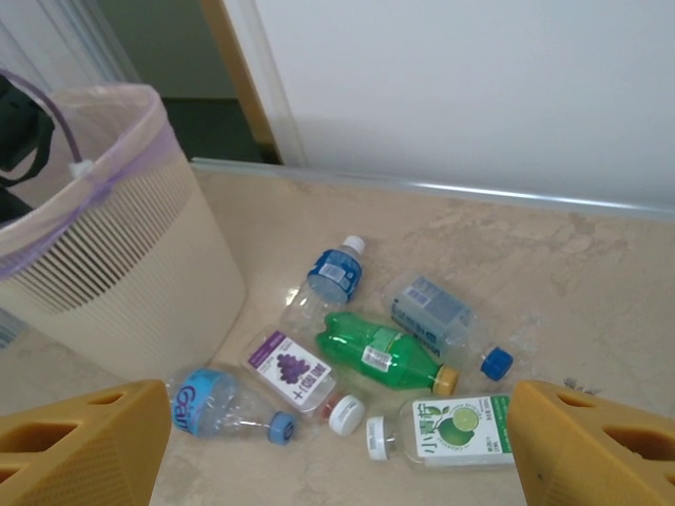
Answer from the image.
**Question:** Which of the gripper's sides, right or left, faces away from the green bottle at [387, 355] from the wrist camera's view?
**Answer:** Left

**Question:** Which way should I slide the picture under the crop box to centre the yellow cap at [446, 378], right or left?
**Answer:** Left

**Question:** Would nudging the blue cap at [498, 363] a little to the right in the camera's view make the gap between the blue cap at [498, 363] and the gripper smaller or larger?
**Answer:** Larger

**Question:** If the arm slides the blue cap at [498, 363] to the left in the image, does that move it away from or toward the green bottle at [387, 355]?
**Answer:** Toward

